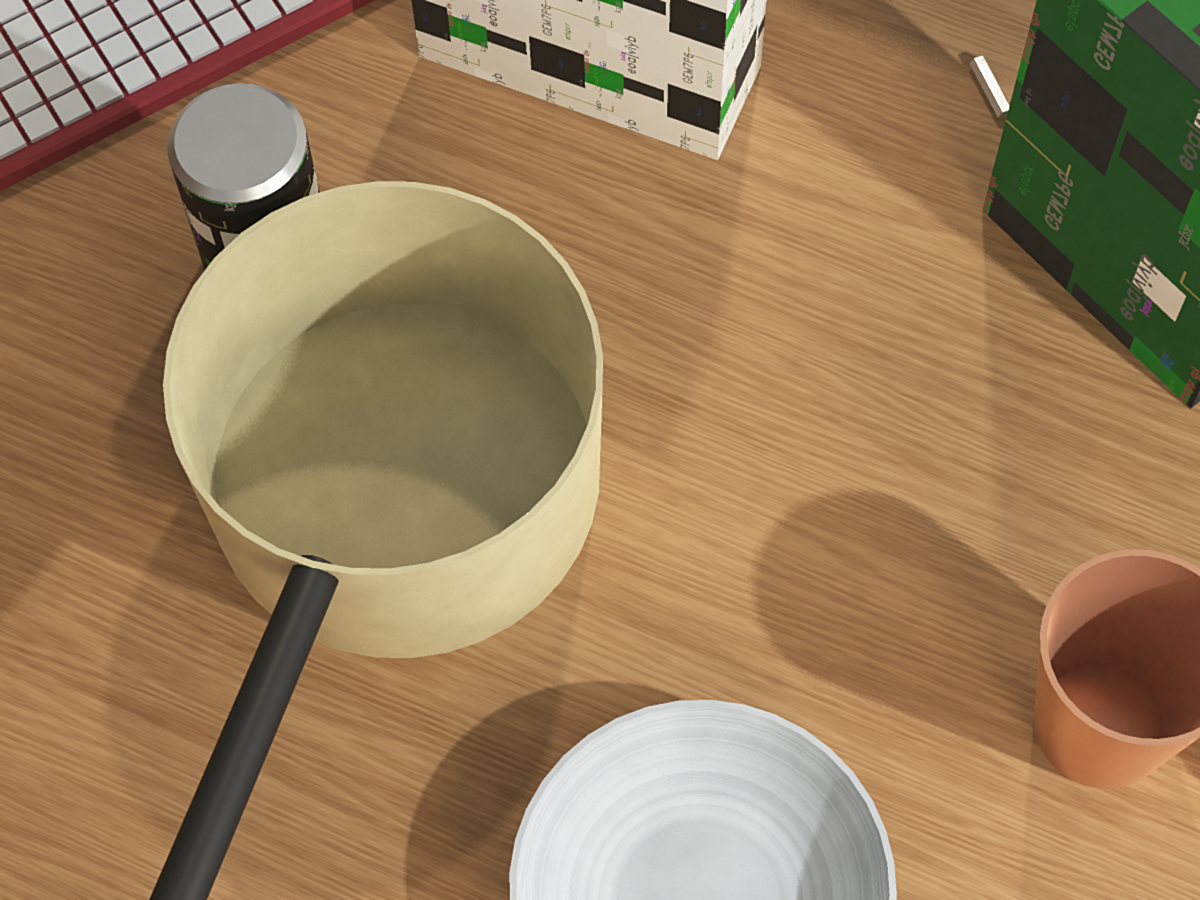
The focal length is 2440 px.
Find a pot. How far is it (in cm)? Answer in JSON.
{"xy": [377, 445], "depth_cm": 121.4}
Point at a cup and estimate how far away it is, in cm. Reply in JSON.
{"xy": [1119, 667], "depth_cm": 115.9}
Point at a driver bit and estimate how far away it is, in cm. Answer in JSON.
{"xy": [990, 86], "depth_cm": 129.3}
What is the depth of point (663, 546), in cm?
119.3
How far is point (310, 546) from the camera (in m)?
1.191
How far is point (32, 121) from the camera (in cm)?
128.0
